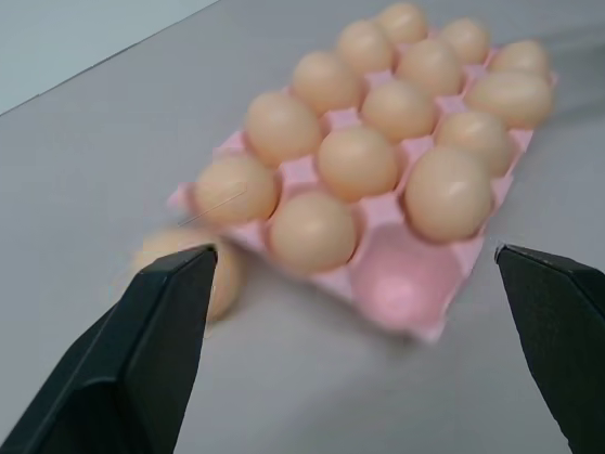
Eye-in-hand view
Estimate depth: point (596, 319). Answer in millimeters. 67 mm
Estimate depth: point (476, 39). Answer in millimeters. 277 mm
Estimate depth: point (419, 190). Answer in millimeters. 186 mm
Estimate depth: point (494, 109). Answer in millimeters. 230 mm
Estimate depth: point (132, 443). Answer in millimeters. 65 mm
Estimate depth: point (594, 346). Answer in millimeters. 67 mm
